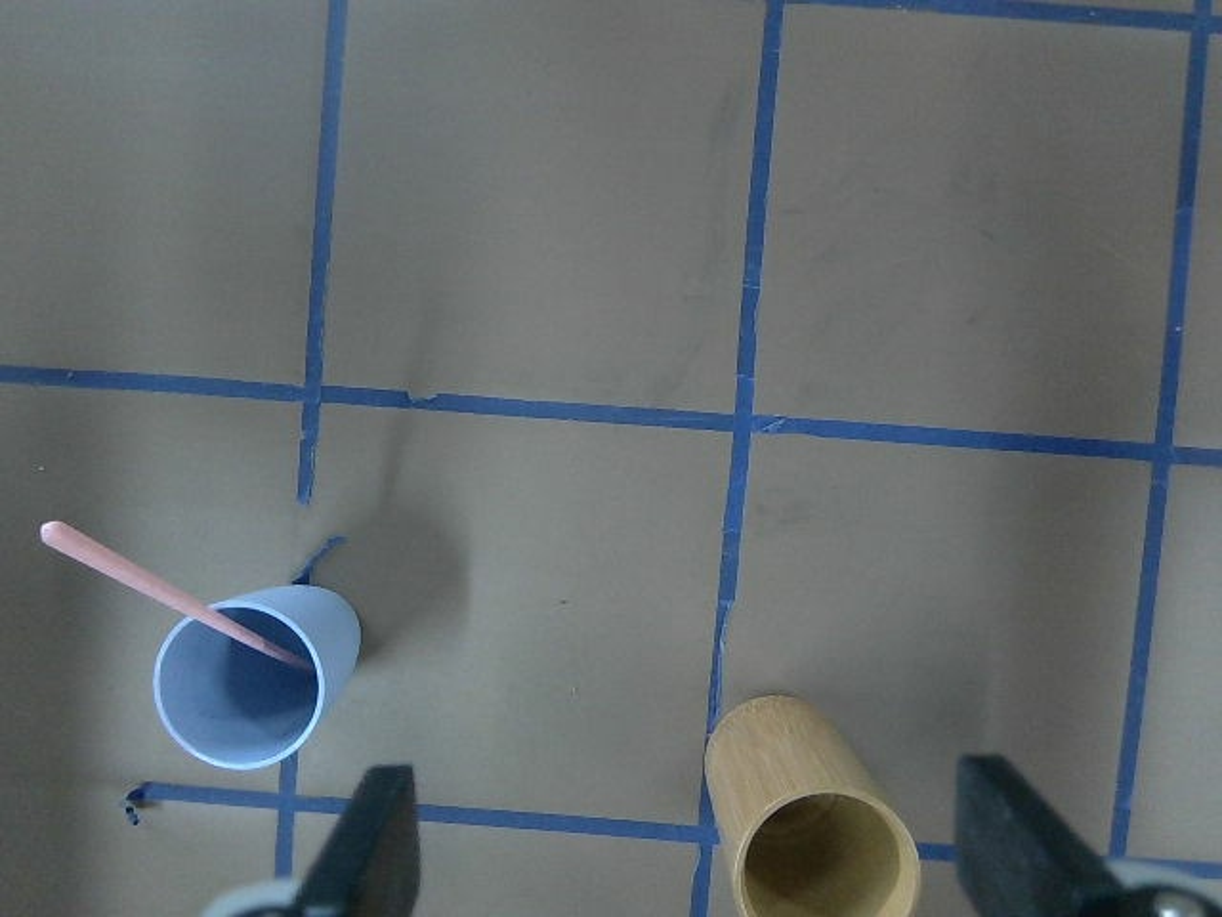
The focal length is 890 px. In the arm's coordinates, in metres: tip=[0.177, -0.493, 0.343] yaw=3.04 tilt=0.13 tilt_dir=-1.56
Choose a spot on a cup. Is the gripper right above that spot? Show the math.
Cup: pixel (816, 845)
Spot straight below the gripper: (647, 569)
Error right in the image ≈ 0.085 m
Error up in the image ≈ -0.142 m
Image right, in the arm's axes = (cos(yaw), sin(yaw)) = (cos(3.04), sin(3.04)) = (-0.995, 0.101)
Image up, in the arm's axes = (-sin(yaw), cos(yaw)) = (-0.101, -0.995)
Move = error right × image right + error up × image up = 0.085 × (-0.995, 0.101) + (-0.142) × (-0.101, -0.995) = (-0.070, 0.150) m
Target = tip + move = (0.177, -0.493) + (-0.070, 0.150) = (0.107, -0.343) m
Distance to move = √((-0.070)² + 0.150²) = 0.166 m
Lined up (within 0.02 m)? 0.166 ≥ 0.02, so no
